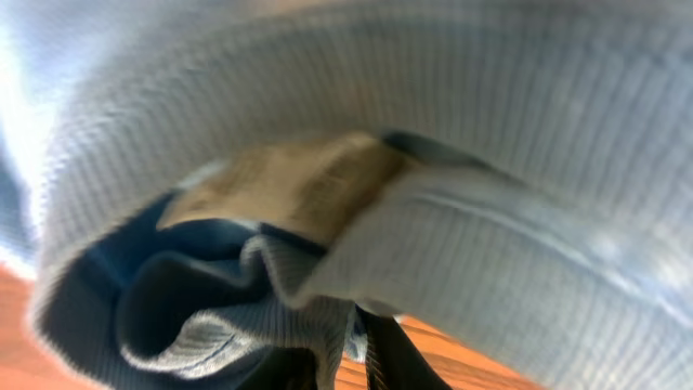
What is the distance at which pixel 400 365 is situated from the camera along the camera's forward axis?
6.1 centimetres

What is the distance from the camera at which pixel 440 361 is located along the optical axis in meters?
0.148

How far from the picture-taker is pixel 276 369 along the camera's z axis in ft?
0.195

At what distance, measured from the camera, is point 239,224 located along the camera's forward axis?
100mm

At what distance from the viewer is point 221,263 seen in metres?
0.108

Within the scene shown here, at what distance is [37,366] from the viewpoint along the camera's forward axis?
0.139 m

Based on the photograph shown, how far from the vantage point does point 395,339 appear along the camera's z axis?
70mm

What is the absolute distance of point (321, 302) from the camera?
0.089m

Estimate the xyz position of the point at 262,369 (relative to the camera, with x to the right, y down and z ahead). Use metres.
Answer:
(-0.014, 0.030, 0.060)

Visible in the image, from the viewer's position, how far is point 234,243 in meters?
0.104
